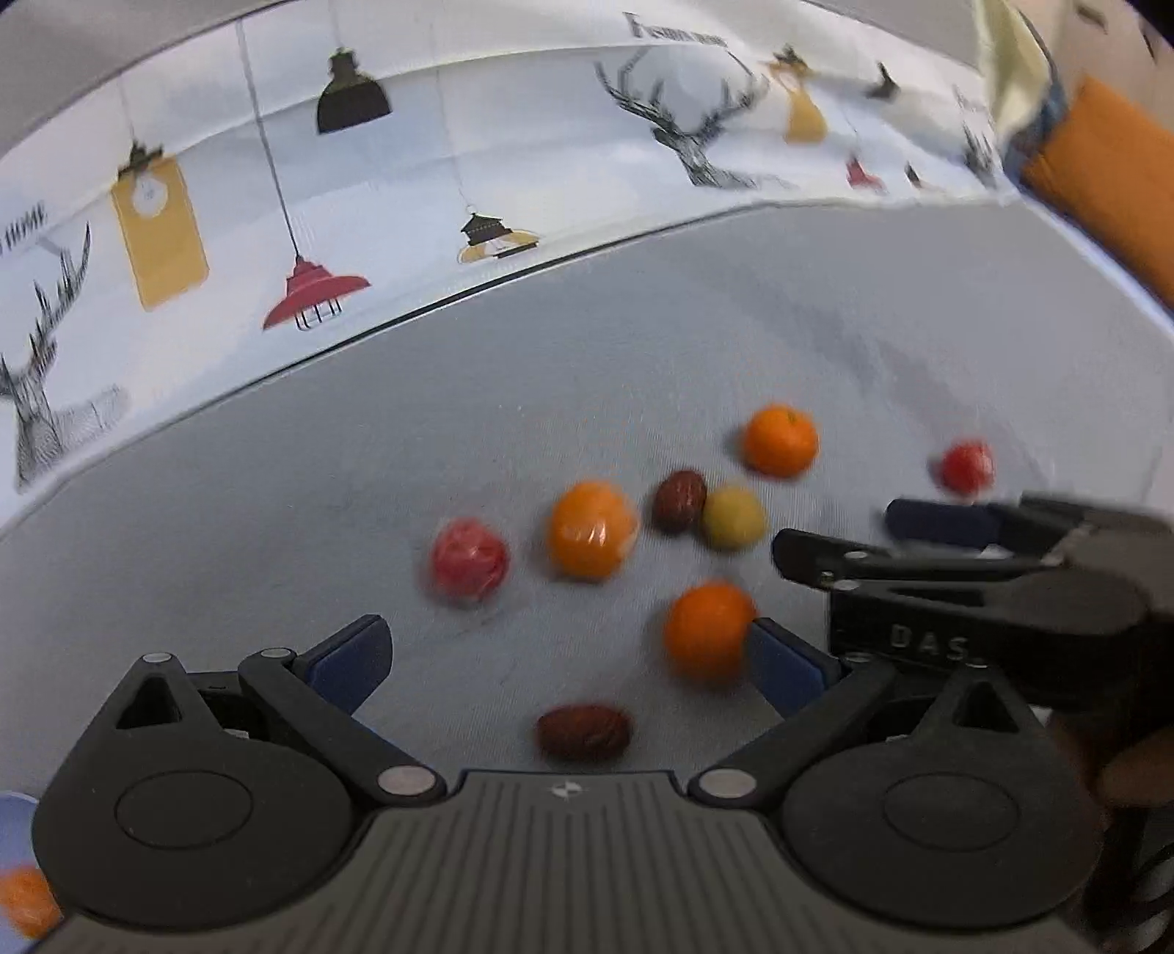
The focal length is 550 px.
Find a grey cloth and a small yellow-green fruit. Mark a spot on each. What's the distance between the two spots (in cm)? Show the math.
Grey cloth: pixel (287, 511), depth ≈ 23.4 cm
Small yellow-green fruit: pixel (731, 518), depth ≈ 22.1 cm
Difference in the image plane ≈ 20.2 cm
Depth difference = 23.4 - 22.1 = 1.3 cm
Straight-line distance = √(difference in the image plane² + depth difference²) = √(20.2² + 1.3²) = 20.2 cm
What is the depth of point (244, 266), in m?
0.323
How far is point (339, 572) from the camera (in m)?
0.216
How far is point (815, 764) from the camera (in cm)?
6.1
